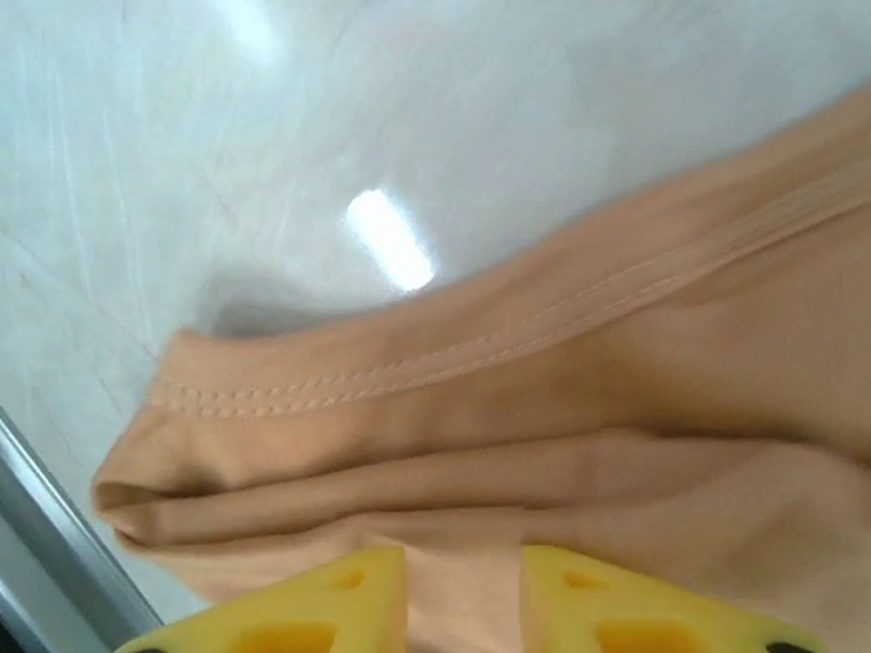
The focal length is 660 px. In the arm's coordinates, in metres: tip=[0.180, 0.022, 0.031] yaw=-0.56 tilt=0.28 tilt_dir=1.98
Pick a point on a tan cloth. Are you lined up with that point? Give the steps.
Tan cloth: at (723, 391)
Going straight down, the gripper lands at: (476, 544)
Gap right in the image ≈ 0.035 m
Gap up in the image ≈ 0.028 m
Image right, in the arm's axes = (cos(yaw), sin(yaw)) = (cos(-0.56), sin(-0.56)) = (0.847, -0.531)
Image up, in the arm's axes = (-sin(yaw), cos(yaw)) = (0.531, 0.847)
Move = gap right × image right + gap up × image up = 0.035 × (0.847, -0.531) + 0.028 × (0.531, 0.847) = (0.045, 0.005) m
New position = tip + move = (0.180, 0.022) + (0.045, 0.005) = (0.225, 0.027) m
Length of the move = √(0.045² + 0.005²) = 0.045 m
Lined up (within 0.02 m)? 0.045 ≥ 0.02, so no
